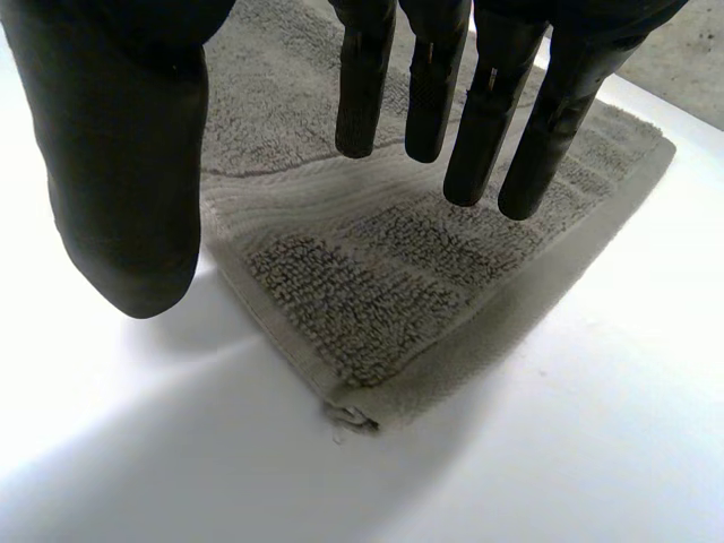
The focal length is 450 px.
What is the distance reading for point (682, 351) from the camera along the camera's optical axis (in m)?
0.18

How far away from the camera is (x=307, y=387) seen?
0.417 feet

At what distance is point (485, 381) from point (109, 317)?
0.12 meters

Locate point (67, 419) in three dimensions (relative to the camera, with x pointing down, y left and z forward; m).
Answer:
(0.037, 0.071, 0.108)

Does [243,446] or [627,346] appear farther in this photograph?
[627,346]

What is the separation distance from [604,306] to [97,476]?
0.18 m

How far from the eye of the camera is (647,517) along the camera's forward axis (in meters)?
0.12

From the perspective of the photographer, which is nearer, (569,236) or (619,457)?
(619,457)

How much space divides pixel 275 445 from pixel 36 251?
0.10 m

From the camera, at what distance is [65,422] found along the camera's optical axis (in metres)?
0.11

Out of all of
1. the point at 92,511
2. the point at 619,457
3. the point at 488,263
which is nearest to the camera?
the point at 92,511

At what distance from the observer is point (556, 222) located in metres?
0.21

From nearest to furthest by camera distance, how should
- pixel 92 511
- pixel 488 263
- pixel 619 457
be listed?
pixel 92 511
pixel 619 457
pixel 488 263

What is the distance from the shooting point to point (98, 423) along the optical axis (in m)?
0.11

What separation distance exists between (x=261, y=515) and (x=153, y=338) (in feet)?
0.18

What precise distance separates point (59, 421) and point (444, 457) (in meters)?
0.10

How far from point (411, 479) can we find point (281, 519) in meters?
0.04

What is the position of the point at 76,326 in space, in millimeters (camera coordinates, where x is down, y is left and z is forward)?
(16, 79, 123)

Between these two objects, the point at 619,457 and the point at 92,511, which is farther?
the point at 619,457

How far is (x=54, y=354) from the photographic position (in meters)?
0.12

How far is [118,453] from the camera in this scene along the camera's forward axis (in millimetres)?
106

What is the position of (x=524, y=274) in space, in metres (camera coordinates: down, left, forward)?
(0.003, -0.067, 0.179)

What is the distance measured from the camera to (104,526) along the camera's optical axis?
96 millimetres
